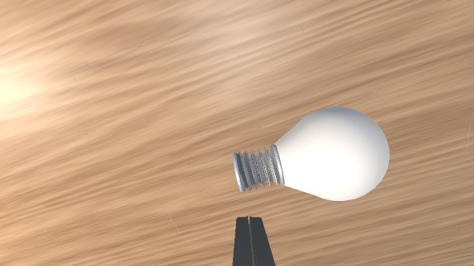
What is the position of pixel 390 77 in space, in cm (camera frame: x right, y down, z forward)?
(9.5, -3.5, 15.3)

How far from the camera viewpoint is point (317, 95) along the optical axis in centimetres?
15.6

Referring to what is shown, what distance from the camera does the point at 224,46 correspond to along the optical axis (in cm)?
14.0

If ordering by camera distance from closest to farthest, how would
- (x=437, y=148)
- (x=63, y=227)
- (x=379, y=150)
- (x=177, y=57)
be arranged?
(x=379, y=150), (x=177, y=57), (x=437, y=148), (x=63, y=227)

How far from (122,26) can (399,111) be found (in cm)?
18.0

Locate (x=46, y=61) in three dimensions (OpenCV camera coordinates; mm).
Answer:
(-112, -42, 139)

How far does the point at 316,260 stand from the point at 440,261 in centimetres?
12.1

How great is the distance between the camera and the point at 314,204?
0.655 ft

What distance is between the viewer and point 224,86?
15.1 centimetres

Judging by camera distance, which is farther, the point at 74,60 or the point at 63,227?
the point at 63,227

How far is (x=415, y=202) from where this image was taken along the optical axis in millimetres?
203

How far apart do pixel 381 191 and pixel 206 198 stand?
13.9 cm

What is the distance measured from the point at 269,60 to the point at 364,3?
5.8 centimetres

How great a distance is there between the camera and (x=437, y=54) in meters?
0.15

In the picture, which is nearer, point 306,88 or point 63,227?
point 306,88

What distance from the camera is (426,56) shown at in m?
0.15

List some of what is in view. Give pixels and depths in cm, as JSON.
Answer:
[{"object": "bulb", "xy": [321, 157], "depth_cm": 12.2}]

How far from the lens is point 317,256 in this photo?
0.23 metres
